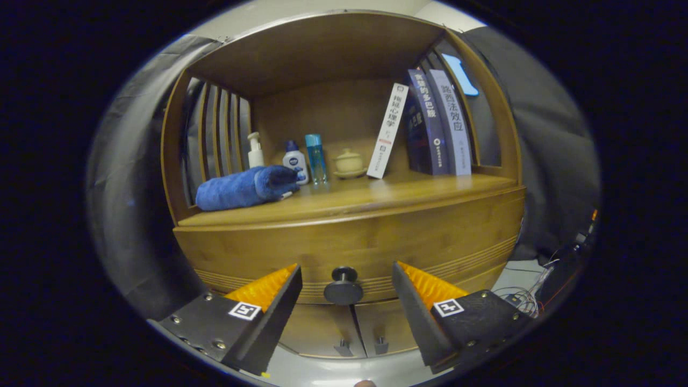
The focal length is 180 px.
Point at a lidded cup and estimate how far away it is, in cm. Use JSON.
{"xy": [349, 163], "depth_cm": 39.8}
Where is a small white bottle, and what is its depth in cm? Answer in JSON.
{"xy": [295, 161], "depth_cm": 43.0}
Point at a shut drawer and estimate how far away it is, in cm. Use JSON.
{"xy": [376, 242], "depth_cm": 17.1}
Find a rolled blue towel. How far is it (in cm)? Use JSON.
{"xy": [244, 187], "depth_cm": 22.0}
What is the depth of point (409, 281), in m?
0.109
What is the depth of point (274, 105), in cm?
44.4
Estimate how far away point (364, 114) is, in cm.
46.6
